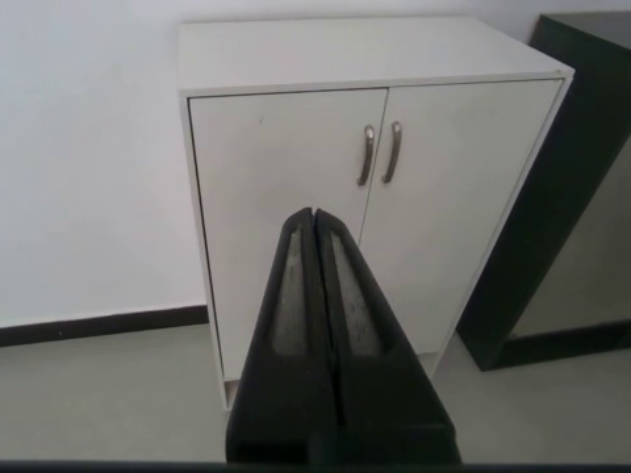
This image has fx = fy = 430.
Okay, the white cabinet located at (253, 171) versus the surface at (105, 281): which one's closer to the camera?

white cabinet located at (253, 171)

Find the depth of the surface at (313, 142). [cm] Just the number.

63.0

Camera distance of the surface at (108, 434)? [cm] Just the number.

103.7

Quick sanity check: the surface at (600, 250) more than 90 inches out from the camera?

No.

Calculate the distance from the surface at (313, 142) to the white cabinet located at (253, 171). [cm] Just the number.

9.8

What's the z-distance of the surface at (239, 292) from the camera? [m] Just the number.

0.792

